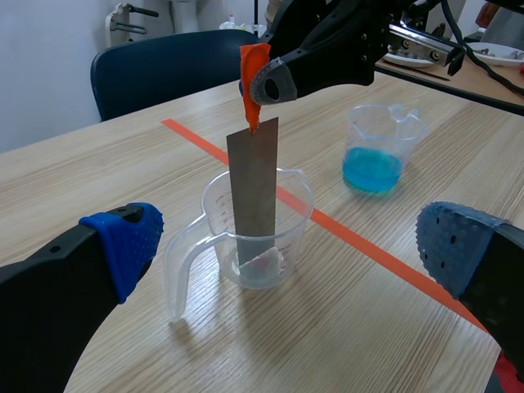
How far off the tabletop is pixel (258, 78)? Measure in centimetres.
About 19 cm

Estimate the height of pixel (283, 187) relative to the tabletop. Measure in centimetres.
About 7 cm

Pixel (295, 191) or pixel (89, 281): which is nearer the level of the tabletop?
Pixel (295, 191)

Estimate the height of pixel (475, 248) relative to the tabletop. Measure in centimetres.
About 20 cm

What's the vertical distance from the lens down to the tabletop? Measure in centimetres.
About 26 cm

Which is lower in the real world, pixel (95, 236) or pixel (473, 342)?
Pixel (473, 342)

